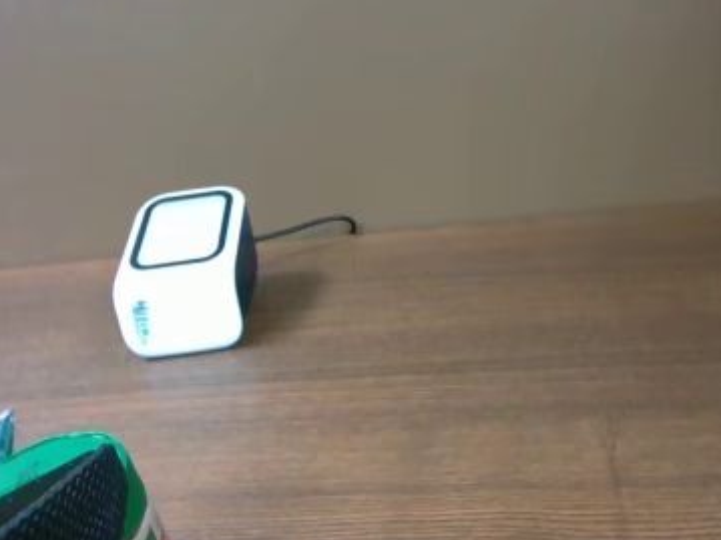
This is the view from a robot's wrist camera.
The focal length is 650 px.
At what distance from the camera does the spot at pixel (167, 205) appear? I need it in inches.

21.7in

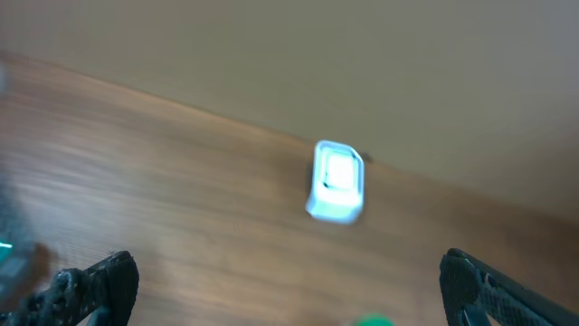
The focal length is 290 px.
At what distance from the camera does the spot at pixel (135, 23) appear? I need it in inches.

20.7in

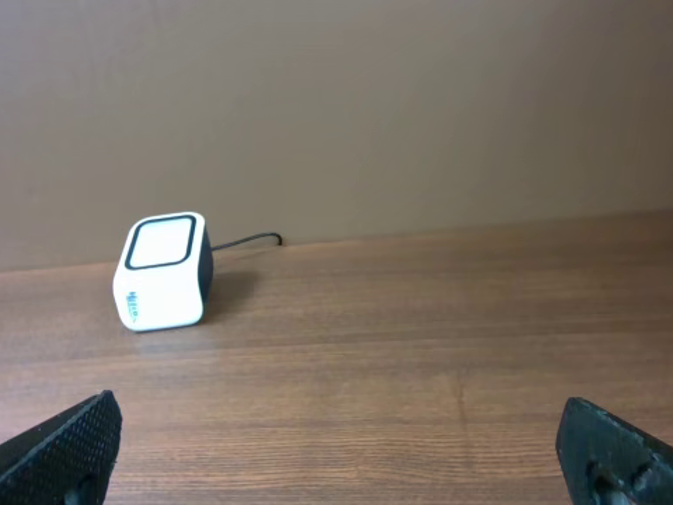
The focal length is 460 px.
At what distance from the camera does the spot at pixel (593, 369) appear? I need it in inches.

14.3in

